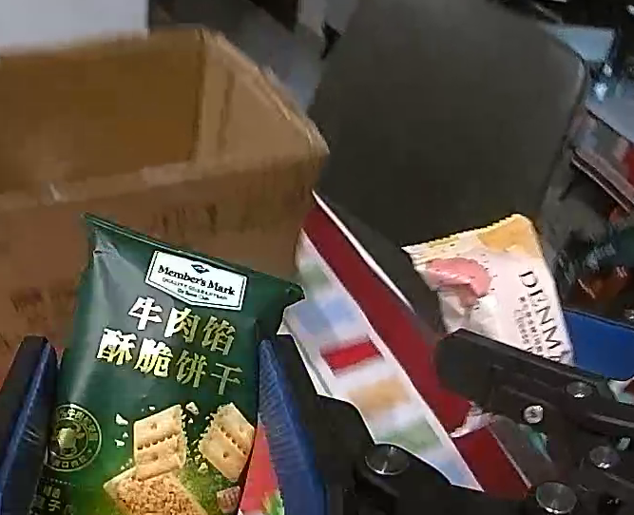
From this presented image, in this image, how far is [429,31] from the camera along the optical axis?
756 millimetres

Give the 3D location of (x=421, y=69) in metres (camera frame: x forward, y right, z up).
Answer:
(0.772, 0.153, 0.250)

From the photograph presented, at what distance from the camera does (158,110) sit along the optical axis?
385mm

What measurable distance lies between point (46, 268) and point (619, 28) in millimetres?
3870

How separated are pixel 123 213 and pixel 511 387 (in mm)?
176

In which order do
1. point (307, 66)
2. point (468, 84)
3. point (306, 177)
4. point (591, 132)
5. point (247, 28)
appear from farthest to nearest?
1. point (247, 28)
2. point (307, 66)
3. point (591, 132)
4. point (468, 84)
5. point (306, 177)

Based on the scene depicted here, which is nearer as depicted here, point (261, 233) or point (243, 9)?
point (261, 233)

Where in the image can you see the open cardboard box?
[68, 202]

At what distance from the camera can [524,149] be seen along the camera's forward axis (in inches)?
27.34

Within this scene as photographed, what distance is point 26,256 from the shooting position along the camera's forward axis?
233 millimetres

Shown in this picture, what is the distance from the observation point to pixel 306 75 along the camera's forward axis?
2.482 m

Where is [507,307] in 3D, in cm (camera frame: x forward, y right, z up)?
(16.5, 5.6, -1.5)

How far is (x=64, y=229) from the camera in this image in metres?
0.234

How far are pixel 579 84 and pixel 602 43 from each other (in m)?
3.026

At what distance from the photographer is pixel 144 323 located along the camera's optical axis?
11.1cm

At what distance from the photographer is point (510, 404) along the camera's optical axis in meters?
0.144

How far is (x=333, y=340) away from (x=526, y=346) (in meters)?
0.240

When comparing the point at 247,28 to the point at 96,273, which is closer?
the point at 96,273
